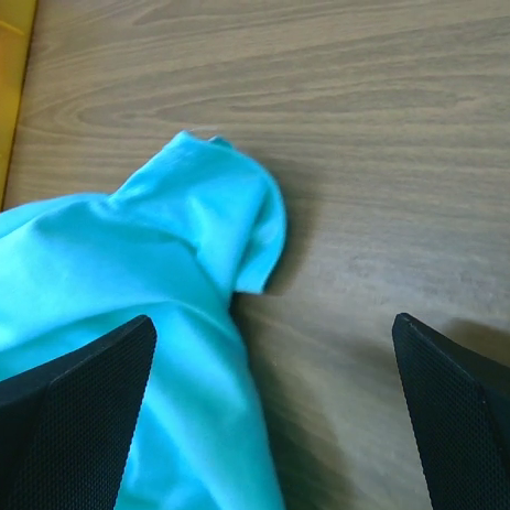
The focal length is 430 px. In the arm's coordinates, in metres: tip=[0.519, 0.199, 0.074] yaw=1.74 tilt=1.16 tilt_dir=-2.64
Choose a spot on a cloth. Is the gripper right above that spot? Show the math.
Cloth: at (36, 280)
Going straight down, the gripper lands at: (348, 327)
Error right in the picture ≈ -0.113 m
Error up in the picture ≈ 0.022 m
Picture right, in the arm's axes = (cos(yaw), sin(yaw)) = (cos(1.74), sin(1.74)) = (-0.168, 0.986)
Picture up, in the arm's axes = (-sin(yaw), cos(yaw)) = (-0.986, -0.168)
Move = error right * picture right + error up * picture up = -0.113 * (-0.168, 0.986) + 0.022 * (-0.986, -0.168) = (-0.003, -0.115) m
New position = tip + move = (0.519, 0.199) + (-0.003, -0.115) = (0.516, 0.084) m
Length of the move = sqrt((-0.003)^2 + (-0.115)^2) = 0.115 m
Lined up (within 0.02 m)? 0.115 >= 0.02, so no
